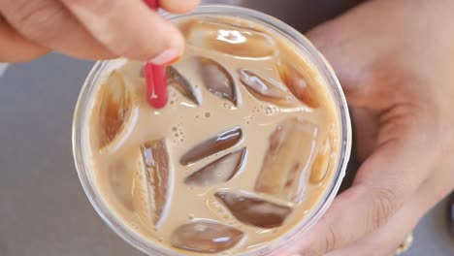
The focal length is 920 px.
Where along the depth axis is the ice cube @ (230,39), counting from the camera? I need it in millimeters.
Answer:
341 mm
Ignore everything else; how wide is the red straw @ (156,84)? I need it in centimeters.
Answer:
0.7 cm
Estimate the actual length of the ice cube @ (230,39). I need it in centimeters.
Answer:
3.5 cm
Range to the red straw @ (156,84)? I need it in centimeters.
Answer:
31.5 cm
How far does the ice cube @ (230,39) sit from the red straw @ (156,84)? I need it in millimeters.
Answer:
41 mm
